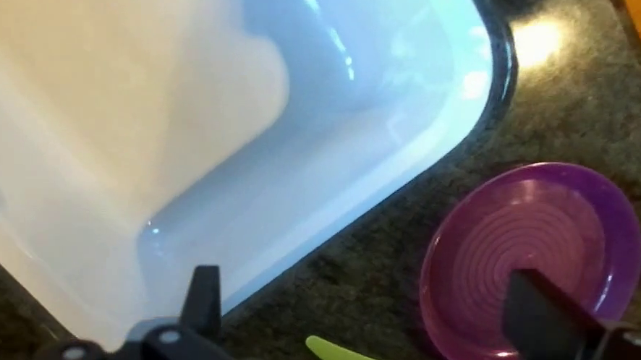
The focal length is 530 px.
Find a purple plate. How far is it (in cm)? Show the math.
Location: (544, 220)
Opposite edges: (430, 335), (626, 199)
Size in pixels = sqrt((626 - 430)^2 + (335 - 199)^2) = 239 px
Actual size: about 18.7 cm
Depth = focal length * actual size / size in pixels = 530 * 18.7 / 239 = 41.5 cm
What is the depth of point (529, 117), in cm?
40.3
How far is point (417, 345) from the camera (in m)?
0.448
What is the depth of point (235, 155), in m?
0.604
